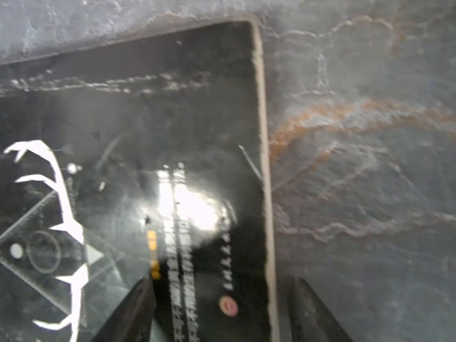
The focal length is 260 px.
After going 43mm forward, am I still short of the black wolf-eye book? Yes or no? no
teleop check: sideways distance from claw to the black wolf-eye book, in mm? 62mm left
